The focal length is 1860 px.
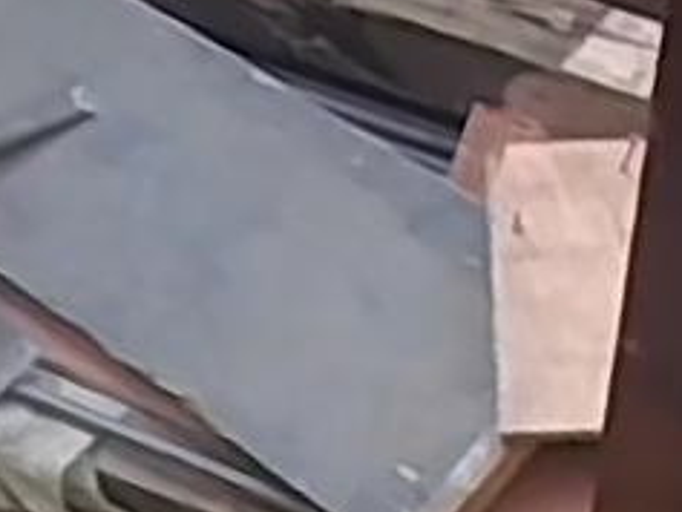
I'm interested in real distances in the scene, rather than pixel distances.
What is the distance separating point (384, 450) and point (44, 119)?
0.845ft

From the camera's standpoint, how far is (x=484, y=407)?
0.772 meters

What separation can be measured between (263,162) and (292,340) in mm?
99

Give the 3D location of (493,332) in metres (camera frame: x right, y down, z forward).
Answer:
(0.065, 0.032, 0.786)

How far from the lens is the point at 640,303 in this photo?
1.646ft

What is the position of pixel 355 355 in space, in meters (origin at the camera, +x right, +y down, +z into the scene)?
(0.006, 0.043, 0.804)

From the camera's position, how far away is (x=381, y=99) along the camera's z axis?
0.947m

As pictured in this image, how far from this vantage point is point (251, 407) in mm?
800

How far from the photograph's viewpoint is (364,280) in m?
0.821

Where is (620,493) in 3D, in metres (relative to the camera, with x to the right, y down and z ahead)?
(0.084, 0.071, 0.554)

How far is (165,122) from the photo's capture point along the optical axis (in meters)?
0.898

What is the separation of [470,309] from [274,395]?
92mm

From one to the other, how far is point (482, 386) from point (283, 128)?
0.177 metres

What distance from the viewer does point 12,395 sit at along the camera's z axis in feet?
2.751

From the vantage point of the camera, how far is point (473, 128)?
868mm

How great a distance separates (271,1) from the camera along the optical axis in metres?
0.944
